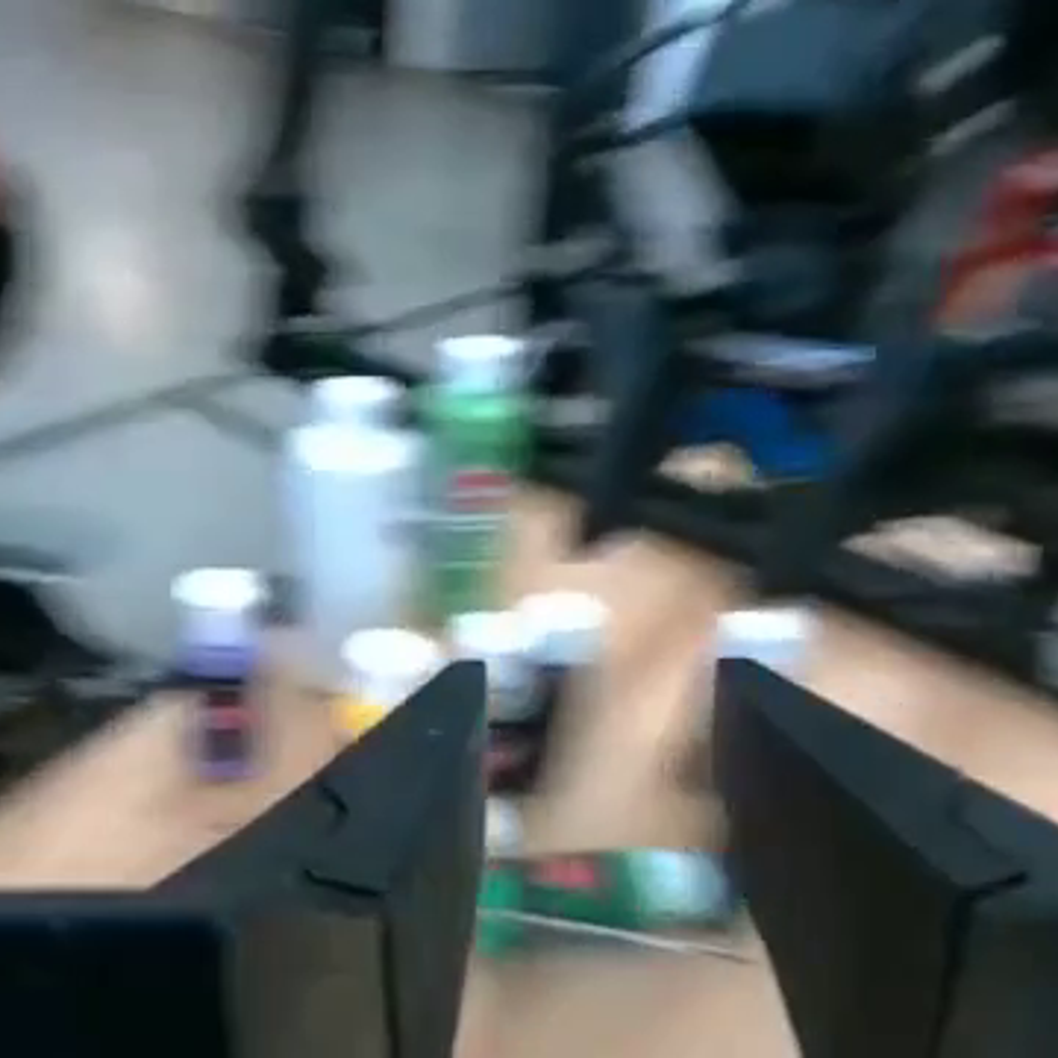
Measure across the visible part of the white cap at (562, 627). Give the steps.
True size ≈ 3.3 cm
Opposite edges: (527, 627), (603, 627)
Size in the image = 603 − 527 = 76 px
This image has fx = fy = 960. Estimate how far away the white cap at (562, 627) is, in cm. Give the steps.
Distance from the camera = focal length × true size / size in the image = 960 × 3.3 / 76 = 41.7 cm
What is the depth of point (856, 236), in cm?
25.0
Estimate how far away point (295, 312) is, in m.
0.788
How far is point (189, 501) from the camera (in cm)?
222.2
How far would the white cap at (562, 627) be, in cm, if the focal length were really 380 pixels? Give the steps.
Distance from the camera = focal length × true size / size in the image = 380 × 3.3 / 76 = 16.5 cm
